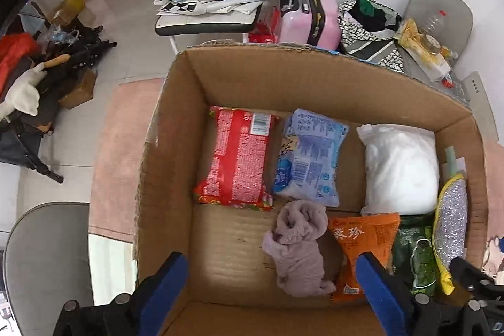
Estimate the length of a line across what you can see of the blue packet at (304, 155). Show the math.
Physical size ≈ 6.1 cm
Edges: (280, 151), (337, 162)
Size in the image = √((337 − 280)² + (162 − 151)²) = 58 px
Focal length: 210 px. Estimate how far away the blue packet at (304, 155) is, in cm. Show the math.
Depth = focal length × physical size / size in the image = 210 × 6.1 / 58 = 22.1 cm
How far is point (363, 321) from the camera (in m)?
0.179
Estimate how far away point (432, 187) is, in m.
0.191
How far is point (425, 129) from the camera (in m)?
0.220
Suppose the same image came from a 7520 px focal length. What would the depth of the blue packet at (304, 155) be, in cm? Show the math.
Depth = focal length × physical size / size in the image = 7520 × 6.1 / 58 = 790.9 cm
